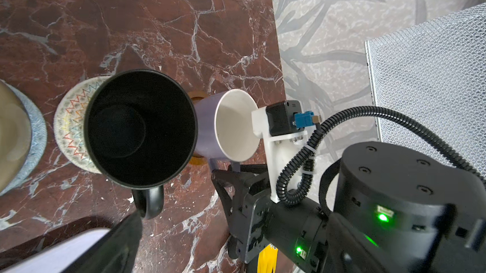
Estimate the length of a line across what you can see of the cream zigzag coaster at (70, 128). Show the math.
True span ≈ 8.4 cm
Edges: (75, 165), (83, 81)
Apparent span = √((83 − 75)² + (165 − 81)²) = 84 px
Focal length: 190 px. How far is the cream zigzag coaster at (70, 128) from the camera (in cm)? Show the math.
Distance = focal length × true span / apparent span = 190 × 8.4 / 84 = 19.0 cm
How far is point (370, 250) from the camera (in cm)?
6.8
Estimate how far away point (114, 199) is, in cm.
22.6
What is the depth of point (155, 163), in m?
0.195
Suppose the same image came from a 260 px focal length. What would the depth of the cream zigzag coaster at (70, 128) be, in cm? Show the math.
Distance = focal length × true span / apparent span = 260 × 8.4 / 84 = 26.0 cm
